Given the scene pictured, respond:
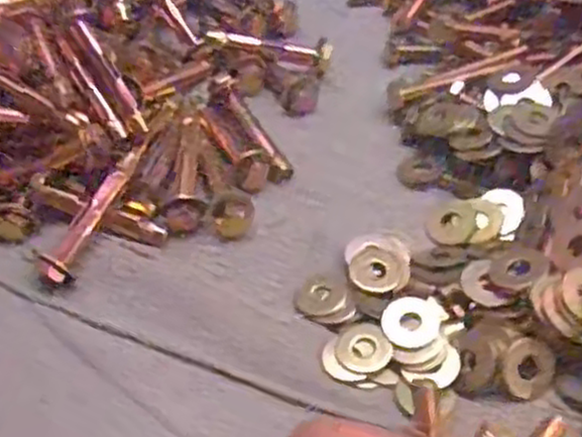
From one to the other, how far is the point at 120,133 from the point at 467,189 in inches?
6.11

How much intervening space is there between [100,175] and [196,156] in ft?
0.153

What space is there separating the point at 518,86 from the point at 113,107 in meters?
0.181

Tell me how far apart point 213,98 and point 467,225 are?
0.445 ft

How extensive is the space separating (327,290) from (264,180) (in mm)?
64

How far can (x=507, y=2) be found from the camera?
39.9 centimetres

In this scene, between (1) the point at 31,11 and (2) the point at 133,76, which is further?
(2) the point at 133,76

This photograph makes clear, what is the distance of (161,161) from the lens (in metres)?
0.344

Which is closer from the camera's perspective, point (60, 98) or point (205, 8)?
point (60, 98)

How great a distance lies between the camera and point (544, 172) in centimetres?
32.4

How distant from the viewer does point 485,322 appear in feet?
0.940

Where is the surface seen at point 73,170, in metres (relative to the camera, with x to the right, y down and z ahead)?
(-0.093, -0.021, 0.326)

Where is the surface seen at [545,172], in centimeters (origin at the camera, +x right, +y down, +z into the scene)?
(10.5, -1.9, 32.4)

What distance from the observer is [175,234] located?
1.069ft

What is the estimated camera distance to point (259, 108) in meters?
0.381

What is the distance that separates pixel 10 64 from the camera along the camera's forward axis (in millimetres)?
325

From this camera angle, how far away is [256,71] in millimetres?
386

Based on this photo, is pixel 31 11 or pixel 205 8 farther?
pixel 205 8

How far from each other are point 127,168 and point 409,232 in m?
0.123

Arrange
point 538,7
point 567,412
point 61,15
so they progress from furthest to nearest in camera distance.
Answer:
point 538,7, point 61,15, point 567,412

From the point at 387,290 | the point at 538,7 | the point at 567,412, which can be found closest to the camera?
the point at 567,412

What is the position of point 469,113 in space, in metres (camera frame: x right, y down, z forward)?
(0.079, -0.047, 0.350)

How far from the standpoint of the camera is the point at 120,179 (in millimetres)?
327
